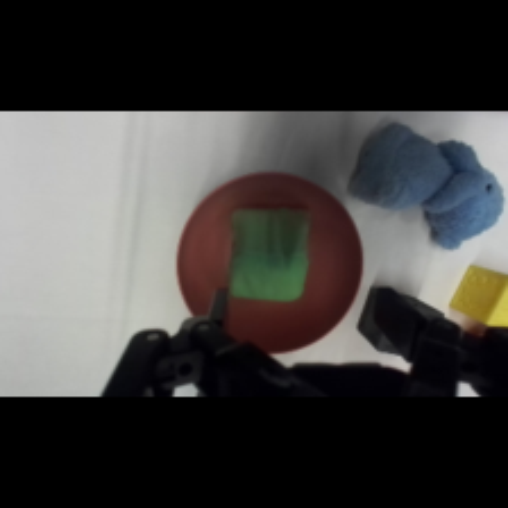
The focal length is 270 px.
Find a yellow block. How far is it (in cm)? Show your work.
Pixel: (481, 293)
Edges: (478, 266), (478, 323)
Apparent span = 323 − 266 = 57 px
Real span ≈ 6.4 cm
Depth = focal length × real span ÷ apparent span = 270 × 6.4 ÷ 57 = 30.3 cm
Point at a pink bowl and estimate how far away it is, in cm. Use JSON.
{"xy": [327, 300], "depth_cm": 28.9}
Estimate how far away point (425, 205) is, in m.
0.266
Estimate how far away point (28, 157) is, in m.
0.289
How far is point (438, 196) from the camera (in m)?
0.254
